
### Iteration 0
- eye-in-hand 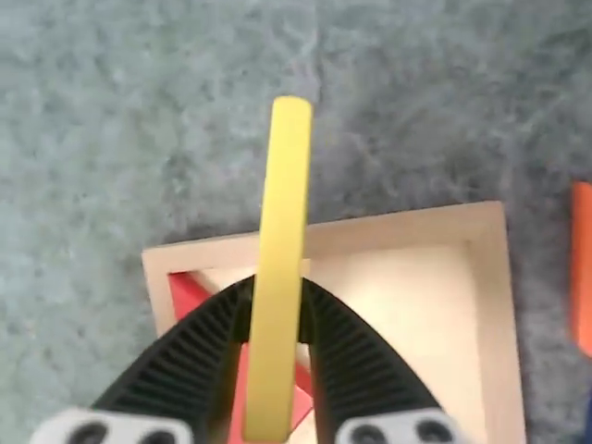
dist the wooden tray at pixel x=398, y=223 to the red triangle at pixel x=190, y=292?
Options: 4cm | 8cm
8cm
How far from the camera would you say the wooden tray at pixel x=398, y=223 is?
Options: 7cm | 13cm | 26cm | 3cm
13cm
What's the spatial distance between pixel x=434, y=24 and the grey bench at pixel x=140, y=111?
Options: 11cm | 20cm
11cm
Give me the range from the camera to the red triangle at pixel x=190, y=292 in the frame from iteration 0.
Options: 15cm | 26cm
15cm

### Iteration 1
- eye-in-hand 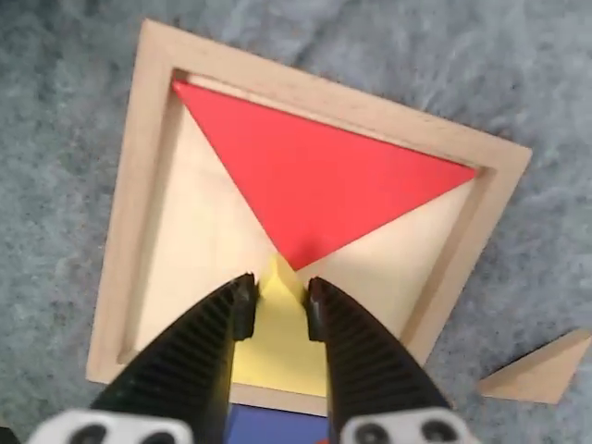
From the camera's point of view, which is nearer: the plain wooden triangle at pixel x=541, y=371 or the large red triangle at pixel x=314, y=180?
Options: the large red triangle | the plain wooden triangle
the large red triangle

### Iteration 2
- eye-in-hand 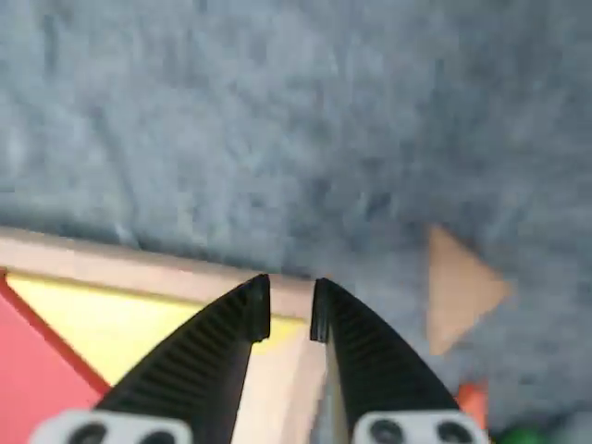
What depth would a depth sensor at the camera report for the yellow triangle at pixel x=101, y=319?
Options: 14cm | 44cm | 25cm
14cm
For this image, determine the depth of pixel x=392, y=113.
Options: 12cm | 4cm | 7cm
12cm

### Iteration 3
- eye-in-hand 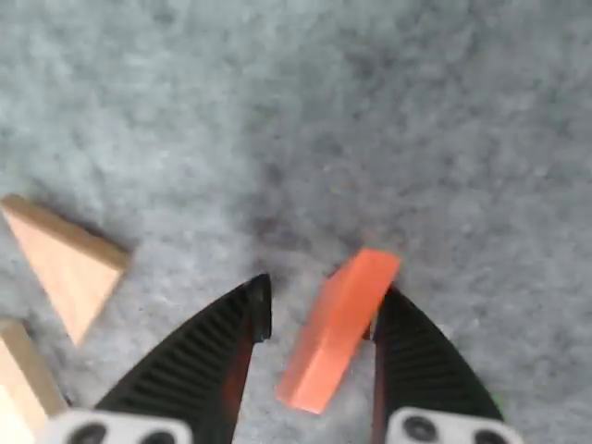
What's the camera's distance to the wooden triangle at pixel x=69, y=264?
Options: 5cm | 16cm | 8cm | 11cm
11cm
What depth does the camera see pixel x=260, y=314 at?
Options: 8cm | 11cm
11cm
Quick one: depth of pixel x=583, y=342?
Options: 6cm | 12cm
12cm

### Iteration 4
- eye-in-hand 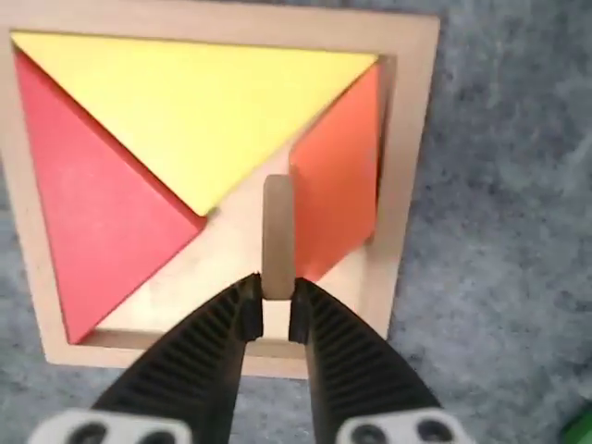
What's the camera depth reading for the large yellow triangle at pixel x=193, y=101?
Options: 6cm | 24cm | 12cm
12cm
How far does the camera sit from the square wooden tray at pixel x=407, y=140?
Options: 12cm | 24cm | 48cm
12cm
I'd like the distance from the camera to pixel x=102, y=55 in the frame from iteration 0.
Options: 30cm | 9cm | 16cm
16cm

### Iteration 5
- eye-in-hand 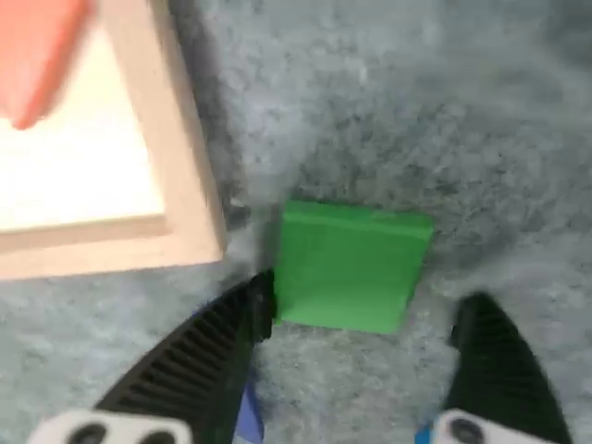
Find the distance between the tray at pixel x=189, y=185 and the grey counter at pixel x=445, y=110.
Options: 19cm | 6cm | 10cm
6cm
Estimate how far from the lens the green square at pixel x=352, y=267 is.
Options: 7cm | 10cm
10cm
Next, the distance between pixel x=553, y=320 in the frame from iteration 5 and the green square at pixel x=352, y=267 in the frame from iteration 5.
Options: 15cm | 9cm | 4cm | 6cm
6cm
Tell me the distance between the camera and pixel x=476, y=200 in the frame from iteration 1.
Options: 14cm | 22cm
14cm
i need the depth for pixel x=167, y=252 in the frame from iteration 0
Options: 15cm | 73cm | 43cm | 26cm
15cm
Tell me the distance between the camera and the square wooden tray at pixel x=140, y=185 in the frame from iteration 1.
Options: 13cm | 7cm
13cm
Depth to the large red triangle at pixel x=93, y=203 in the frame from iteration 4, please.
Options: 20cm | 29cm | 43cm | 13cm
13cm
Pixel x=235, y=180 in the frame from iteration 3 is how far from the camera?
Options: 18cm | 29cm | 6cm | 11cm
11cm
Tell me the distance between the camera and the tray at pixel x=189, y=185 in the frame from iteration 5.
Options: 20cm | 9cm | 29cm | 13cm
9cm
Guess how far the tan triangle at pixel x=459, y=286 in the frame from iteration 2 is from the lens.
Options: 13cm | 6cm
13cm
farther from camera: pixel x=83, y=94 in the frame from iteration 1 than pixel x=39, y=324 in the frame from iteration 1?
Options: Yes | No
No
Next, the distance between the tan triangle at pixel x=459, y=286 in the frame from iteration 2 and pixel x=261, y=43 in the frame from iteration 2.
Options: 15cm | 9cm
9cm
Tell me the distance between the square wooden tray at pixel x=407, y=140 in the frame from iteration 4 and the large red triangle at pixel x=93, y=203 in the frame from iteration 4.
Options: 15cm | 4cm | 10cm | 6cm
10cm
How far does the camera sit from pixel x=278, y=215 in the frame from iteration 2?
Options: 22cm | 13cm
13cm
